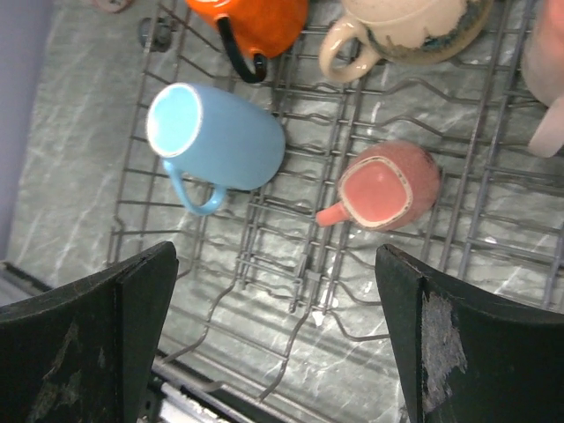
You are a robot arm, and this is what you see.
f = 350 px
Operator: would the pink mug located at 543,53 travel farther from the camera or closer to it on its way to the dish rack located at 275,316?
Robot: farther
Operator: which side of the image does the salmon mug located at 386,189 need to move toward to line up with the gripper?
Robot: left
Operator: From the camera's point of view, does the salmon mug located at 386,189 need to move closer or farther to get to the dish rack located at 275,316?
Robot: farther
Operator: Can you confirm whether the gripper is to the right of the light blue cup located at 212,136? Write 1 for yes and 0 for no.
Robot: 1
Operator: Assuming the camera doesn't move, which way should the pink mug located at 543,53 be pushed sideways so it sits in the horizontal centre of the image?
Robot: left
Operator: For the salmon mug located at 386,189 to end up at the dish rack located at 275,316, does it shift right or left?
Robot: left
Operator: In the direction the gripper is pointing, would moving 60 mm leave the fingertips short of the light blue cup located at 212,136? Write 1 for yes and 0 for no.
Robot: 1
